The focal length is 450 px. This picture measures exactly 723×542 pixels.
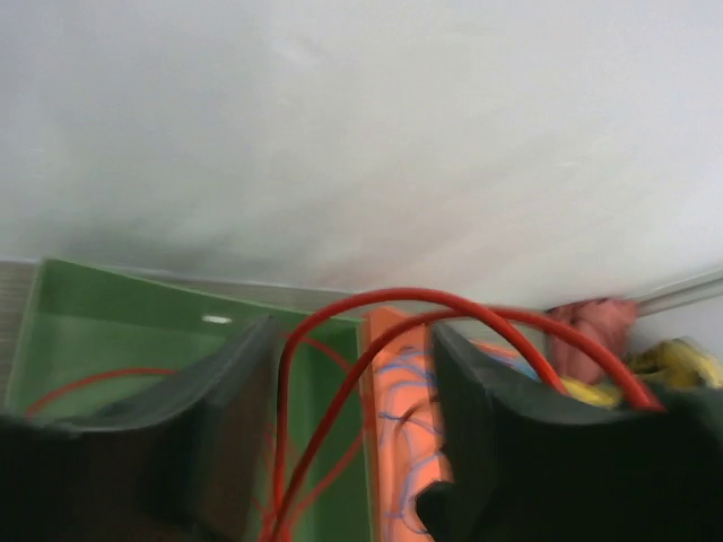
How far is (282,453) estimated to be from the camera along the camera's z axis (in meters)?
0.29

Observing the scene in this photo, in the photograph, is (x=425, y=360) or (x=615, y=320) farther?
(x=615, y=320)

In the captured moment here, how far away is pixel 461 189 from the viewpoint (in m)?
0.25

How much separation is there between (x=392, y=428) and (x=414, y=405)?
3.6 cm

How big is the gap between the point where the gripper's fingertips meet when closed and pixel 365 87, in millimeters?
88

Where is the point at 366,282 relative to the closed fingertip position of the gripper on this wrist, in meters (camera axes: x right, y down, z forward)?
(0.007, -0.010, 0.229)

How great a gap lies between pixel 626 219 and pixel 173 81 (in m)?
0.34

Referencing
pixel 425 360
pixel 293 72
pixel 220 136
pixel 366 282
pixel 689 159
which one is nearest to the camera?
pixel 293 72

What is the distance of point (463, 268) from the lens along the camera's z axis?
0.39 meters

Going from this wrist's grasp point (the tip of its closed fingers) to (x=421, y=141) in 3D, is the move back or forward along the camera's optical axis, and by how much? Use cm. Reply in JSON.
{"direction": "forward", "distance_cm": 5.2}

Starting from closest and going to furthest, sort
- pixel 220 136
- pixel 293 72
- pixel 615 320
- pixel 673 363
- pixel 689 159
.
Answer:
pixel 293 72, pixel 220 136, pixel 689 159, pixel 673 363, pixel 615 320

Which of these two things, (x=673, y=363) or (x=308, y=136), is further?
(x=673, y=363)

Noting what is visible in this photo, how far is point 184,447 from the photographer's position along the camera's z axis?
69mm

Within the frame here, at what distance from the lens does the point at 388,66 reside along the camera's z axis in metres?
0.15

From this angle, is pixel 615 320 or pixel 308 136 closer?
pixel 308 136

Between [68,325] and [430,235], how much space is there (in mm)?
224

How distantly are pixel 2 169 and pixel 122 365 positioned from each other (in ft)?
0.40

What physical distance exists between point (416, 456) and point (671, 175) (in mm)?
282

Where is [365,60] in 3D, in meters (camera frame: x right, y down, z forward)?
(0.001, -0.073, 0.151)

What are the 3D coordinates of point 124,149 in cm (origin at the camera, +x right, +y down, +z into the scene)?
(-9.2, -4.8, 17.0)

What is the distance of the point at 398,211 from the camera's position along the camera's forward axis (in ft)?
0.86

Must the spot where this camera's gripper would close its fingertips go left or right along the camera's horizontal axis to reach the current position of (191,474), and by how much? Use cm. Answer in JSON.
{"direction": "left", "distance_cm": 2.5}

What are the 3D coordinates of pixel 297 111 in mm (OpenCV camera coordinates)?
(-25, -61, 168)

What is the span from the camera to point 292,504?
0.28 m

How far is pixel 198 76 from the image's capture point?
14.4 cm

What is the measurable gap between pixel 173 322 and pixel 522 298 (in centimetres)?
42.5

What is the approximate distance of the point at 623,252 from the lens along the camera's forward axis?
16.99 inches
